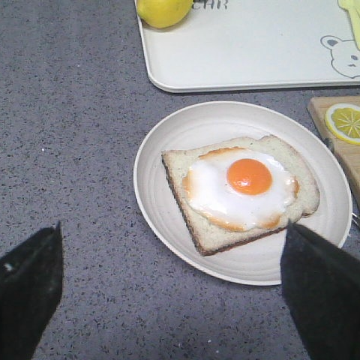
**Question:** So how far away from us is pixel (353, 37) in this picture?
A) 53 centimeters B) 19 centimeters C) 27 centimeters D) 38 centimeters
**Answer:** A

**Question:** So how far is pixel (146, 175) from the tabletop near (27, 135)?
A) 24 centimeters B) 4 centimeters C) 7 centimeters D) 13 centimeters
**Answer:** D

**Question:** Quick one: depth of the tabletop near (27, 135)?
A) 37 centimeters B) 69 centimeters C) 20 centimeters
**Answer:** A

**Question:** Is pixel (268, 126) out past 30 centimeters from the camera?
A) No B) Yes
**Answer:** B

